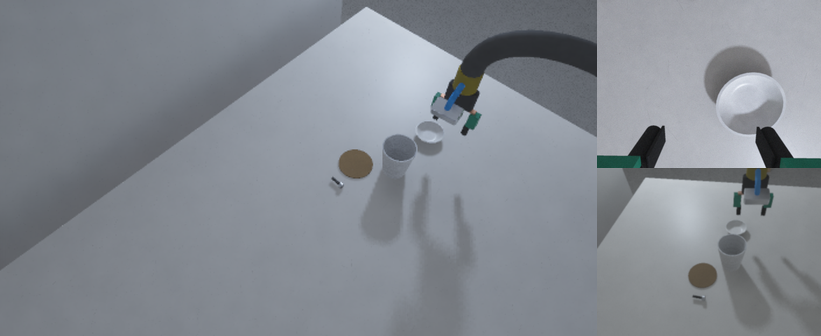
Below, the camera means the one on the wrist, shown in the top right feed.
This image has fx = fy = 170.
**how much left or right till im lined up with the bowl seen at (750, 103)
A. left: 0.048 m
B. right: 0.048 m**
B.

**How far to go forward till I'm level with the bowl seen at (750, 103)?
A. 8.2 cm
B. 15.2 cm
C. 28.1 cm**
A.

